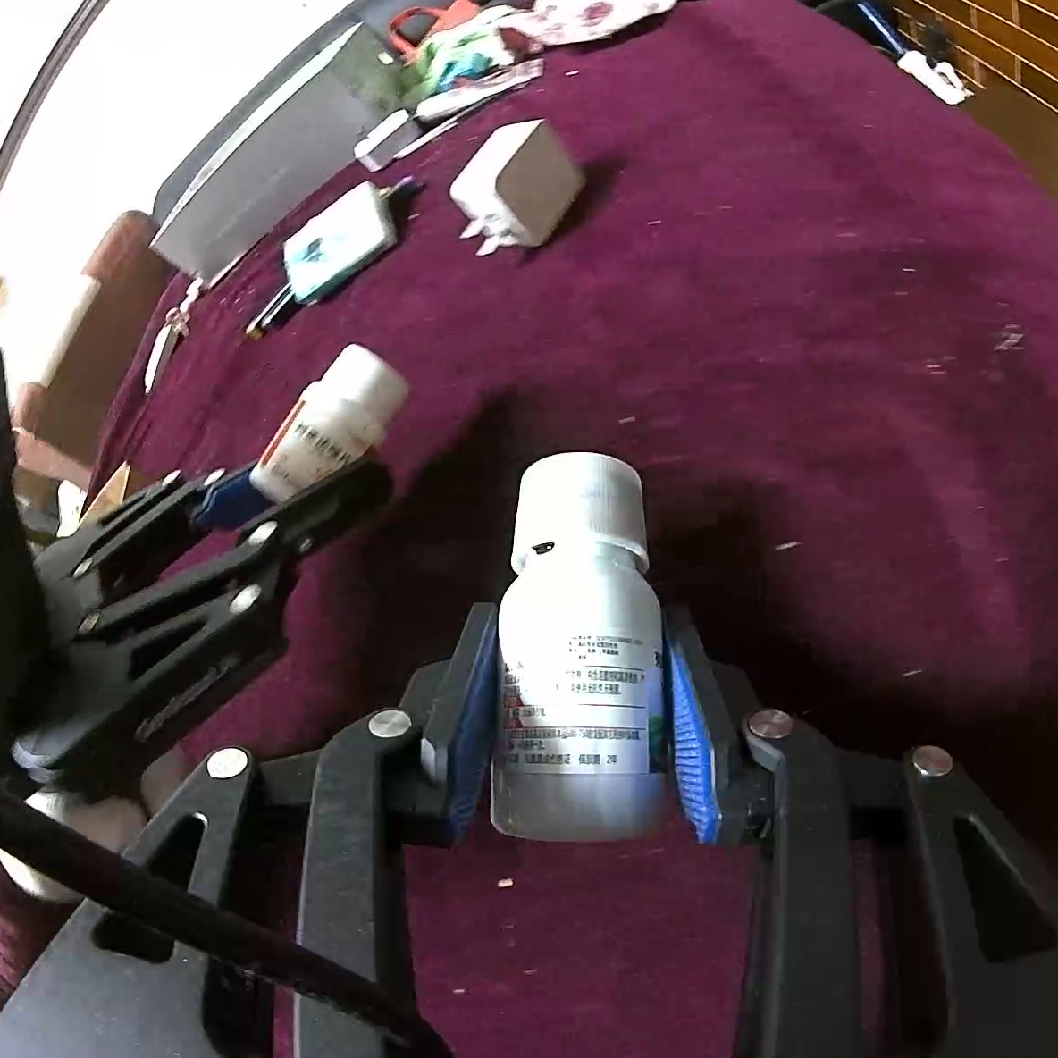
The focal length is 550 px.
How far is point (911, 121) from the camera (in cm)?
15.9
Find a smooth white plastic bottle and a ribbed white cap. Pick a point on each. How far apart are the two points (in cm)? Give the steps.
Smooth white plastic bottle: at (581, 749), depth ≈ 8.7 cm
Ribbed white cap: at (570, 495), depth ≈ 11.3 cm
Gap across the image ≈ 4.3 cm
Depth gap = 11.3 - 8.7 = 2.6 cm
Total distance = √(gap across the image² + depth gap²) = √(4.3² + 2.6²) = 5.0 cm
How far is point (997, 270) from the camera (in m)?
0.13
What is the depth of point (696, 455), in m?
0.16
